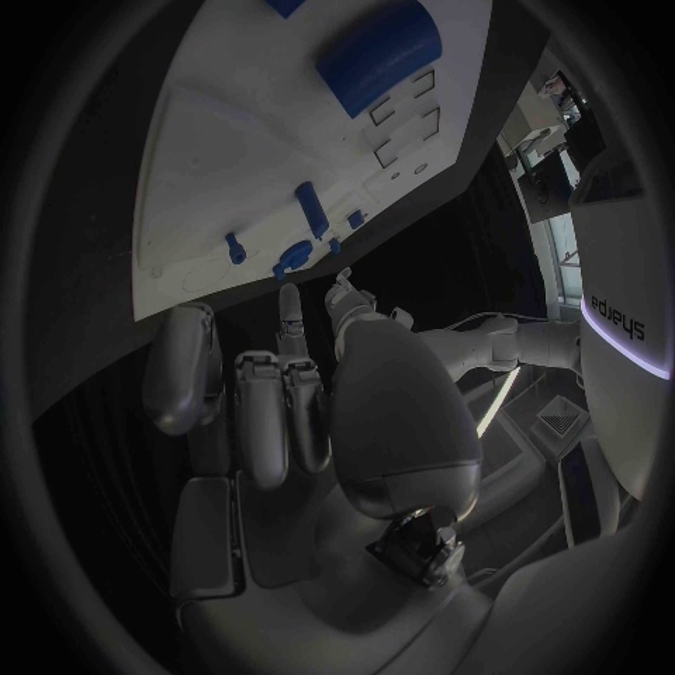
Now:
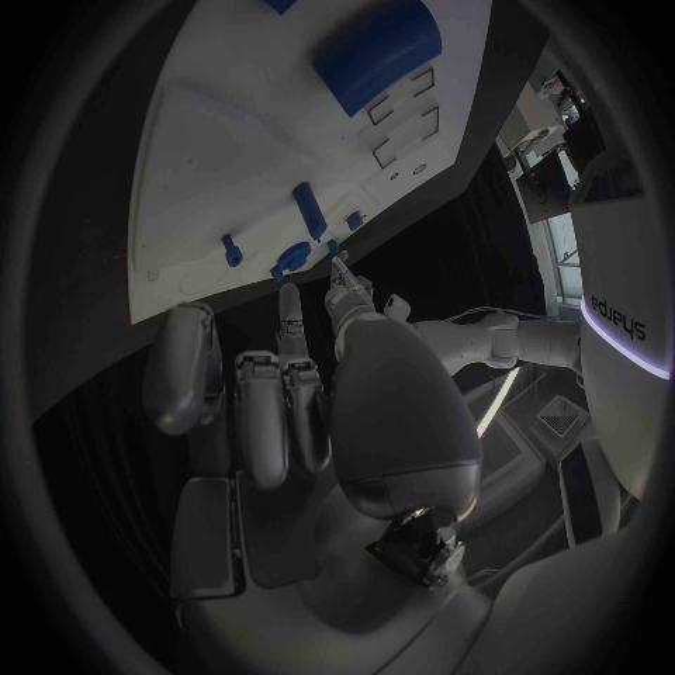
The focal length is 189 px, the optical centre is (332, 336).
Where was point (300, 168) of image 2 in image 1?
[302, 167]
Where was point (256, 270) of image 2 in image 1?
[258, 268]
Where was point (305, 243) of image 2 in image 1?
[307, 242]
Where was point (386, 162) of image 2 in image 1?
[387, 162]
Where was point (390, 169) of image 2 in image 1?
[391, 169]
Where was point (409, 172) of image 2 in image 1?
[411, 171]
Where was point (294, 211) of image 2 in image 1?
[297, 210]
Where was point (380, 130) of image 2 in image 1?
[381, 130]
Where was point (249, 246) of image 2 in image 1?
[252, 244]
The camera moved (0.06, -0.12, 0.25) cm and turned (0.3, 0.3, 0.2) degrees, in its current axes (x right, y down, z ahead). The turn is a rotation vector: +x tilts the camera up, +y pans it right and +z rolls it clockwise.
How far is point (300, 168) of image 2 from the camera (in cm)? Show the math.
In image 1: (302, 167)
Lens distortion: too large to triangulate
Depth by eye ≈ 11.9 cm
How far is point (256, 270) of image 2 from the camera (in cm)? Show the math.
In image 1: (258, 268)
Lens distortion: too large to triangulate
Depth by eye ≈ 27.6 cm
